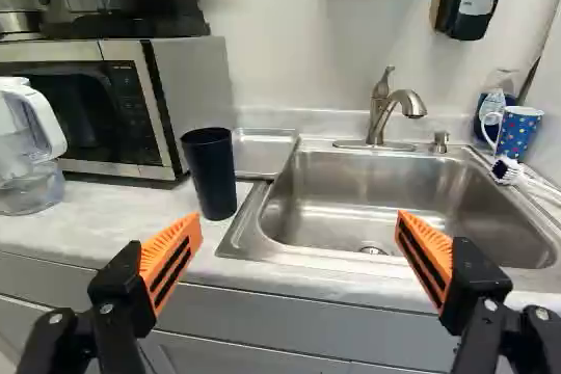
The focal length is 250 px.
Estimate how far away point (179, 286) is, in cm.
40.1
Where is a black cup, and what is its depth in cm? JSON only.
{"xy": [207, 147], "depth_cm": 41.5}
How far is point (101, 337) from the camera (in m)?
0.092
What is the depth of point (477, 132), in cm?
76.9
